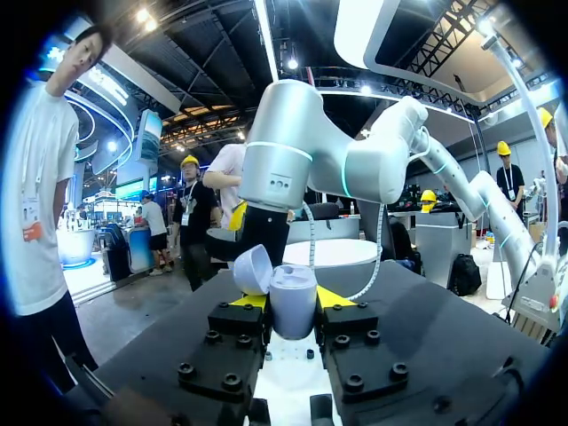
(1) Can you measure the point at [295, 236] to the earbud case at pixel [293, 311] (cm)?
Solution: 135.7
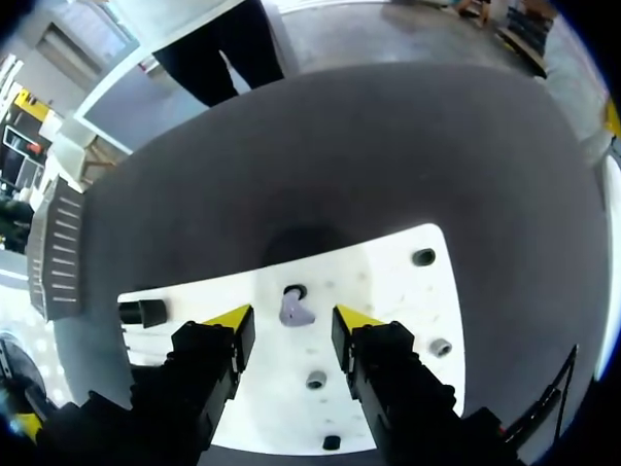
(2) Can you measure the point at [332, 404] to the lilac earbud at pixel [294, 311] (cm)?
Solution: 7.3
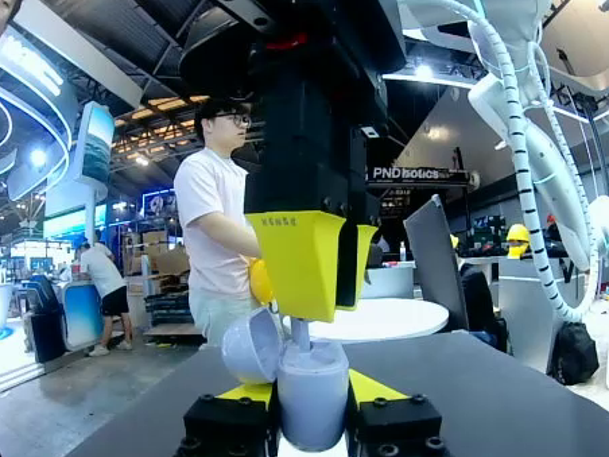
(3) Can you measure the point at [508, 368] to the case at pixel [317, 409] (cm)?
Solution: 47.6
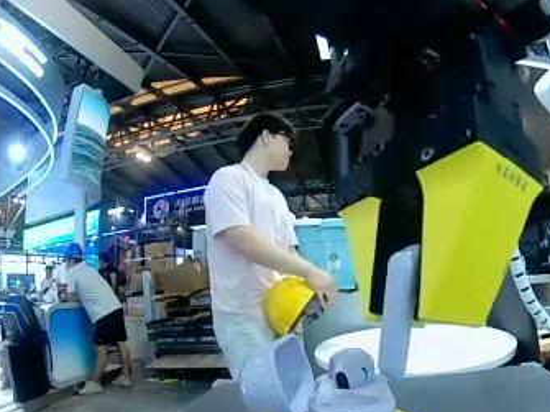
(4) Can you measure the point at [84, 388] to the small white earbud at pixel [398, 312] (cm)?
Solution: 347.5
